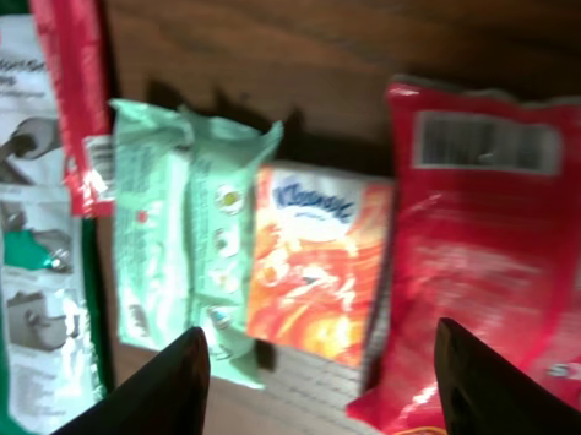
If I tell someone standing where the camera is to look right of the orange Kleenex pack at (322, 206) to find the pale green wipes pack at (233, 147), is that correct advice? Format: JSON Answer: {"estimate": "no"}
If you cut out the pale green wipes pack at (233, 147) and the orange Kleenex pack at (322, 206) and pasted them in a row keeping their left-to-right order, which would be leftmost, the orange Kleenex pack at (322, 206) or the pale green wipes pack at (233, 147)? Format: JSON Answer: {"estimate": "the pale green wipes pack"}
